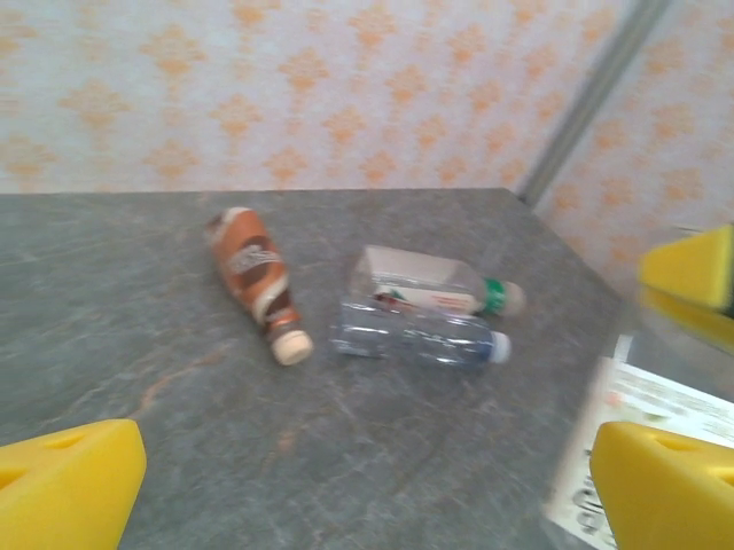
Moving the green cap at x=494, y=297 toward the brown-labelled bottle at x=255, y=275: is that a move to the left or to the right in this view? left
Is a 500 mm forward movement of the gripper going to overshoot the brown-labelled bottle at x=255, y=275 with the fingertips? yes
